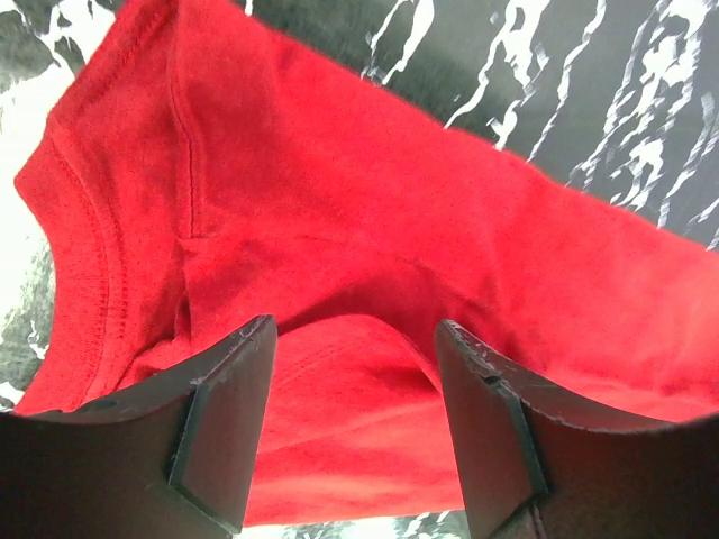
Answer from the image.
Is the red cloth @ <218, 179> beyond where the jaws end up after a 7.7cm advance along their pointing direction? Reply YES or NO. NO
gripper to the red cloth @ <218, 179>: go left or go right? left
